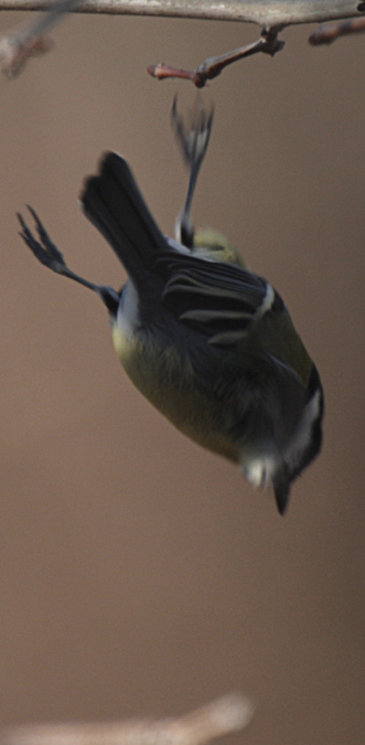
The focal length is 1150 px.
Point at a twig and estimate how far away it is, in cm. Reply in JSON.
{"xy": [219, 61], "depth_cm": 37.0}
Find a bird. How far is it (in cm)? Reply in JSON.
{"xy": [200, 328], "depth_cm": 35.7}
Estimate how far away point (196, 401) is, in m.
0.383
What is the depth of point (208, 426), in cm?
39.0
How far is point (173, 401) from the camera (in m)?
0.383
